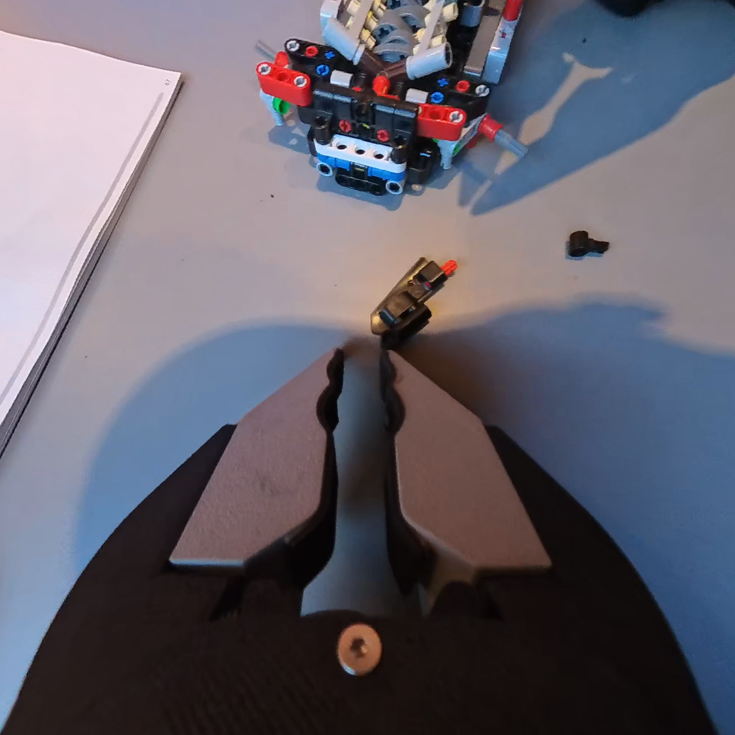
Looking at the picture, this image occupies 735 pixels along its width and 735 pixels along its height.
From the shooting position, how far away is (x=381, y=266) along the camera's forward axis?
16.7 cm

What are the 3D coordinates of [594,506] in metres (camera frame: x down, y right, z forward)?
(0.053, 0.086, 0.141)

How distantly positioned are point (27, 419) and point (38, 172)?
4.56 inches

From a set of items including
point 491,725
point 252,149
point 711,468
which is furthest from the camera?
point 252,149

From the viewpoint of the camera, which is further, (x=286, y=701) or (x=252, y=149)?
(x=252, y=149)

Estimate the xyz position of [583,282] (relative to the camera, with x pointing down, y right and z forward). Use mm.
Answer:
(-36, 93, 164)

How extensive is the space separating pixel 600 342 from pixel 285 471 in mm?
142

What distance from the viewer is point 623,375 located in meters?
0.154

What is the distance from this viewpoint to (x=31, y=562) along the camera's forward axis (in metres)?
0.136

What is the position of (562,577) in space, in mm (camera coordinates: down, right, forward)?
(35, 32, 60)

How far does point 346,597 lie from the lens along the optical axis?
0.133m

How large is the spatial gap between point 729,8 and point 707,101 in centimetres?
6.0

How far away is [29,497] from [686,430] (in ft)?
0.855

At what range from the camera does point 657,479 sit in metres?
0.143

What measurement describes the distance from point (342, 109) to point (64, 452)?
17.4cm

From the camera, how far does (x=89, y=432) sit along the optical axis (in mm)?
149

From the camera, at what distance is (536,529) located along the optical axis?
68 millimetres

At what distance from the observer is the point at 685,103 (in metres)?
0.187

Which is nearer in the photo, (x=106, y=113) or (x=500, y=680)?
(x=500, y=680)

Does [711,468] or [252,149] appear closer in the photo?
[711,468]

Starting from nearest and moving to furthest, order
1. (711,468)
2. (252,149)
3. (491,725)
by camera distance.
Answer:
(491,725)
(711,468)
(252,149)

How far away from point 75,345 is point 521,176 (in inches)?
8.37

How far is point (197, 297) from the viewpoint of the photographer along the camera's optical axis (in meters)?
0.164
